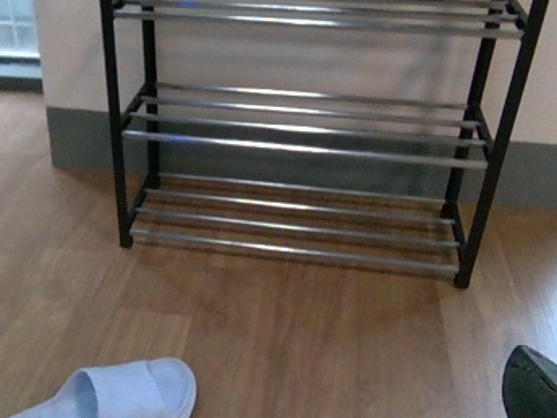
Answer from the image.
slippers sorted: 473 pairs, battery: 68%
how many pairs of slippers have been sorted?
473 pairs
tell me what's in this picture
an empty rack with black legs and shiny metal bars stands against a wall on a brown wood-look floor, with a pale slipper at the bottom left and part of a dark object at the bottom right.
Let me know the depth of the rack near (314,2). Roughly is fine.
Roughly 38 inches.
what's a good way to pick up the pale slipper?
pinch it gently by the strap
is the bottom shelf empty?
yes, there's nothing on the bottom shelf.
